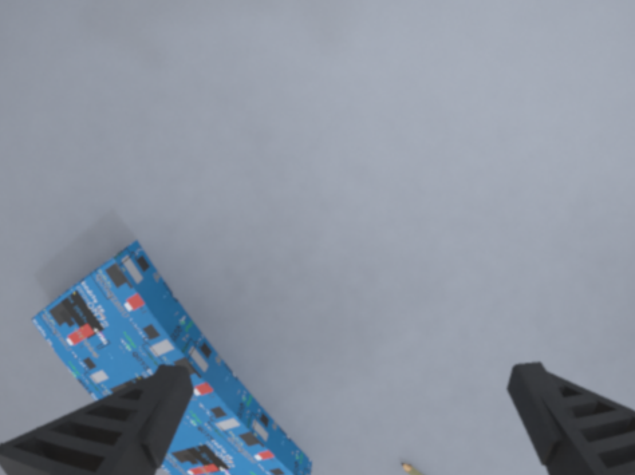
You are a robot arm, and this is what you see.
In image space from the wrist cam, does the gripper go up or down toward the point at (370, 177)?
Move the hand up.
For this image, determine the depth of the box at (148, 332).
Looks like 21 cm.
What is the projected distance from the fingertips to the point at (125, 268) along the approach direction?
Something like 11 cm.
Work out how far left or right the box is from the claw.
Approximately 12 cm left.
Say whether the arm needs to shift left or right to align with the point at (370, 177).
Right, judging by the image.
how far from the point at (418, 280) are the gripper tips right now
Close to 14 cm.
On which side, left or right, of the fingers is the point at (125, 268)?
Easy: left.
